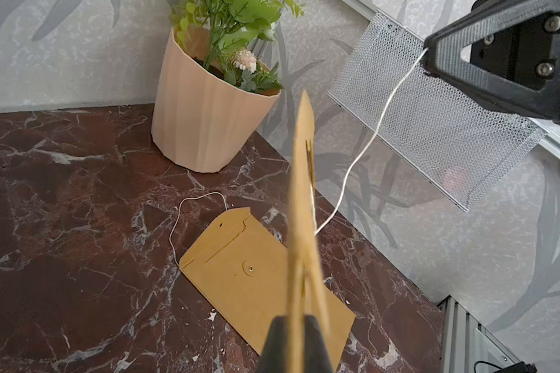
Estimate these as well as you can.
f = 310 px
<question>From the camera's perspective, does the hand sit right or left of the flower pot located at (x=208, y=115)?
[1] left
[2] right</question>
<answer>2</answer>
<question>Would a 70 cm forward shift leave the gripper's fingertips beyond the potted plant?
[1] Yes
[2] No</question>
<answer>1</answer>
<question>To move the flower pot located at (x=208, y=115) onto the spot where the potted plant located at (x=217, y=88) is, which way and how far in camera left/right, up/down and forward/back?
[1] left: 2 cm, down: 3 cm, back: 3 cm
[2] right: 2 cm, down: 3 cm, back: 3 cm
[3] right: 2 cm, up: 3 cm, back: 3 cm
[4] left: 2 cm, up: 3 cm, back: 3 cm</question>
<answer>3</answer>
